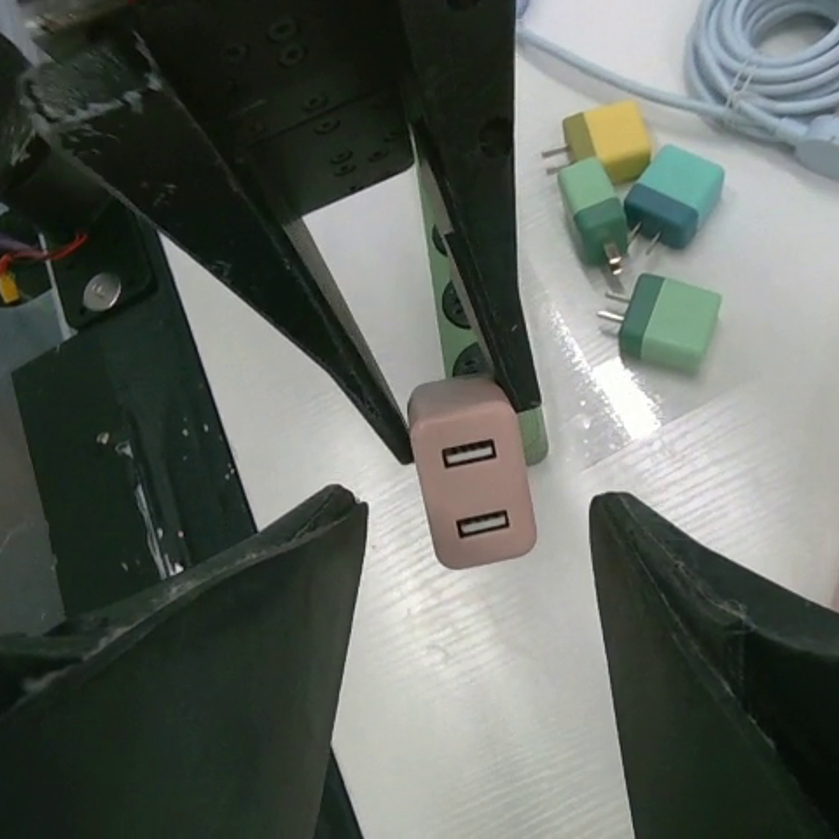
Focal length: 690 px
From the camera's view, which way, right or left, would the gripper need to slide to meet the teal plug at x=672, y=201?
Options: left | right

right

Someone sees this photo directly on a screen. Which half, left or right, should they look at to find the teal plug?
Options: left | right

right

